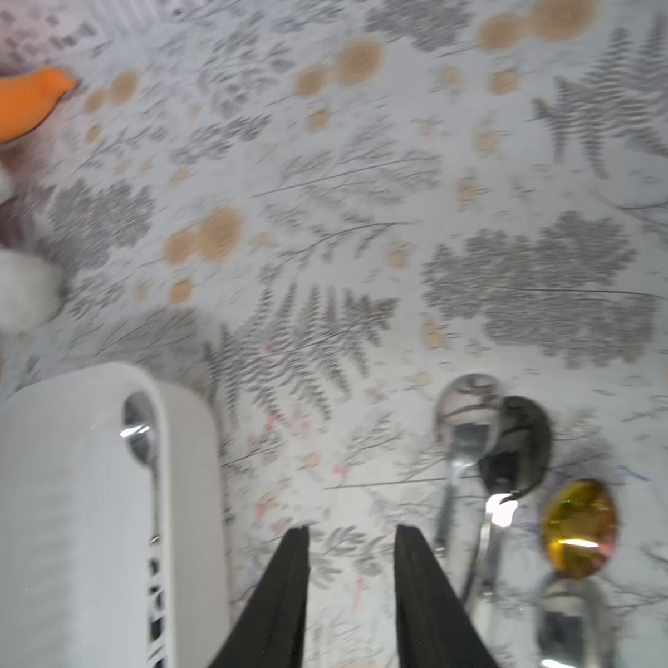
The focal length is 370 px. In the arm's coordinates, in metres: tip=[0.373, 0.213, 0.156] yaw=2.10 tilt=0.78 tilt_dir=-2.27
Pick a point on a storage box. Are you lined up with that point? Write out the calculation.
Storage box: pixel (65, 521)
Where the gripper would land if lowered straight down: (428, 487)
Error right in the picture ≈ -0.279 m
Error up in the picture ≈ -0.034 m
Picture right, in the arm's axes = (cos(yaw), sin(yaw)) = (cos(2.10), sin(2.10)) = (-0.505, 0.863)
Picture up, in the arm's axes = (-sin(yaw), cos(yaw)) = (-0.863, -0.505)
Move = error right × picture right + error up × picture up = -0.279 × (-0.505, 0.863) + (-0.034) × (-0.863, -0.505) = (0.170, -0.224) m
New position = tip + move = (0.373, 0.213) + (0.170, -0.224) = (0.543, -0.011) m
Distance to move = √(0.170² + (-0.224)²) = 0.281 m
Lined up (within 0.02 m)? 0.281 ≥ 0.02, so no
